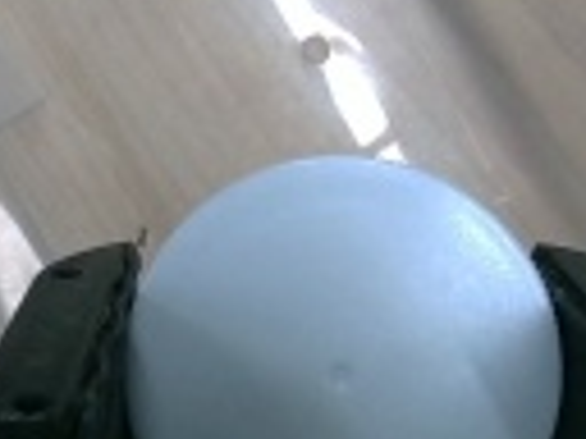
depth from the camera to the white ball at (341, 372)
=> approx. 3.4 inches
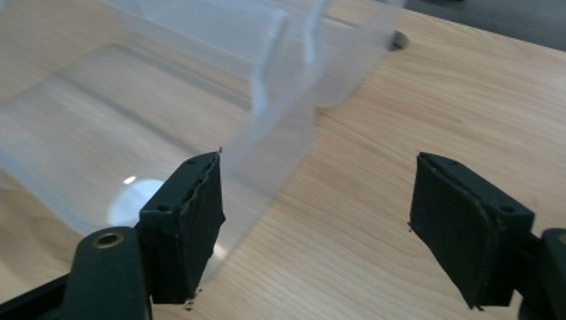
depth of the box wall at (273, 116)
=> approx. 7.0 inches
